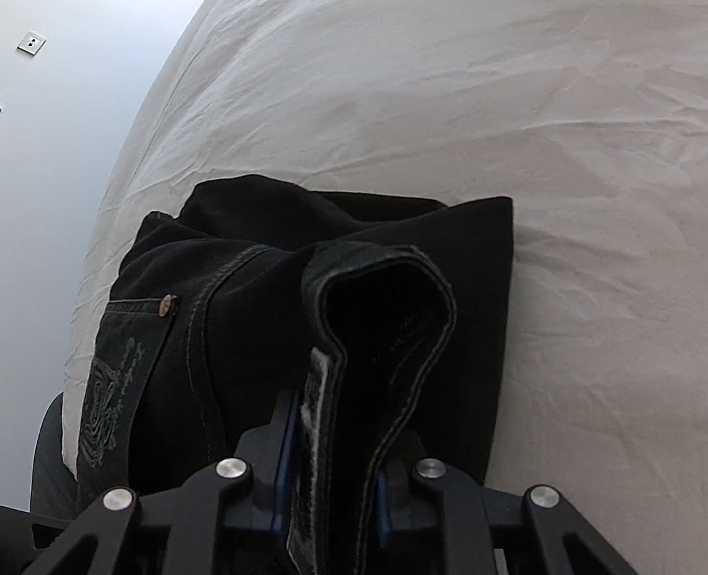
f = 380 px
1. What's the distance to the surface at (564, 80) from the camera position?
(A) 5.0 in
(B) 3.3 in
(A)
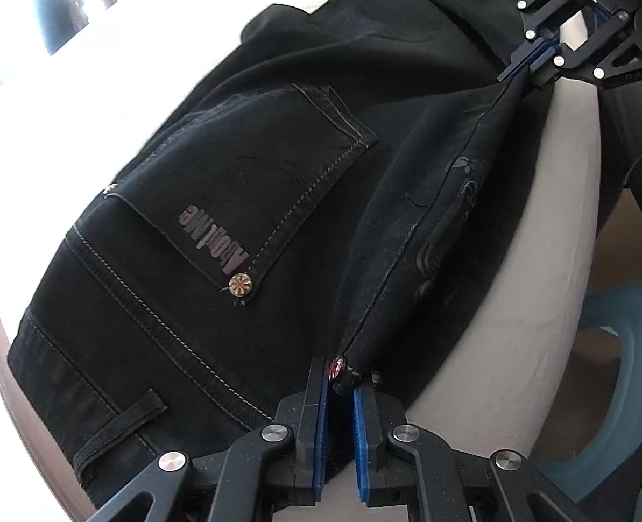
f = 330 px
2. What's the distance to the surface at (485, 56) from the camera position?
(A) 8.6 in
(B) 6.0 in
(A)
